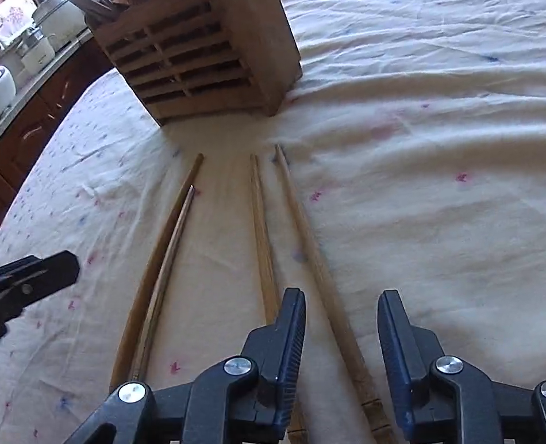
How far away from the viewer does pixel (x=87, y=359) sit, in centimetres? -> 18.6
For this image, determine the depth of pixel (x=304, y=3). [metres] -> 0.384
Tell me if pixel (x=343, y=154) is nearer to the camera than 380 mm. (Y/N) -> Y
